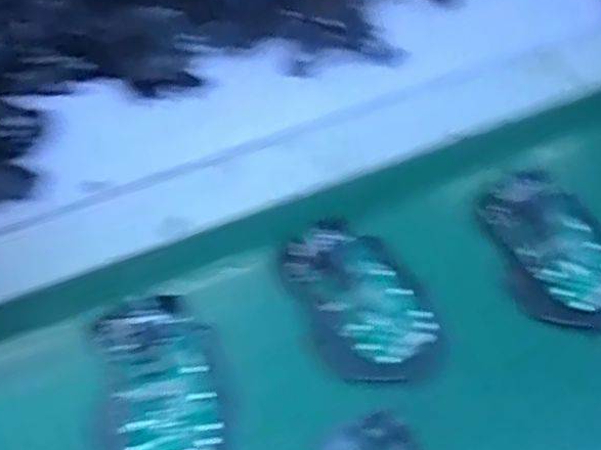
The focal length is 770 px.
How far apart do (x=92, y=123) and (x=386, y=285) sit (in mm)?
237

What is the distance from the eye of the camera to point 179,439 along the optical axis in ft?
1.338

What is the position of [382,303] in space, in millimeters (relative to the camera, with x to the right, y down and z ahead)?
(49, 47, 450)

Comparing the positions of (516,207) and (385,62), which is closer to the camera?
(516,207)

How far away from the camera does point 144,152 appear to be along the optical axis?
535 millimetres

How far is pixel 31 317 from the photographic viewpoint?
1.536 feet

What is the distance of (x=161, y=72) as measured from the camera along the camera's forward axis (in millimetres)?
574

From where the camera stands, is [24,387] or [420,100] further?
[420,100]

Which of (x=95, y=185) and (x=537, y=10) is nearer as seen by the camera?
(x=95, y=185)

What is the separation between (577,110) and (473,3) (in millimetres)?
129

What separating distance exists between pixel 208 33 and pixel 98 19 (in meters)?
0.079

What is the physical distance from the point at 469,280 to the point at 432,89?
17.2 centimetres

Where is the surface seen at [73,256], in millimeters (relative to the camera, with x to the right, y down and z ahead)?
(-141, 21, 493)

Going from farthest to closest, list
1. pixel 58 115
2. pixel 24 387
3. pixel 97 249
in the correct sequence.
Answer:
pixel 58 115 > pixel 97 249 > pixel 24 387

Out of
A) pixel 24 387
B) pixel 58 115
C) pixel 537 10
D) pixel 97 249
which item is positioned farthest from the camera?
pixel 537 10

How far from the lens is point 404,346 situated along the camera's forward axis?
1.420ft

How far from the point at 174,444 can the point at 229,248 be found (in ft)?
0.428

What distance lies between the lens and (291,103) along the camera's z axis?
0.558 meters

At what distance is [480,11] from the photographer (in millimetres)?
607

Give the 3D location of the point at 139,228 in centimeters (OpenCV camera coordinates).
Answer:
(-10.2, 0.4, 50.3)

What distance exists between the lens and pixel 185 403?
16.58 inches

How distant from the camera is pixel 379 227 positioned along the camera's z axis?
1.589 ft
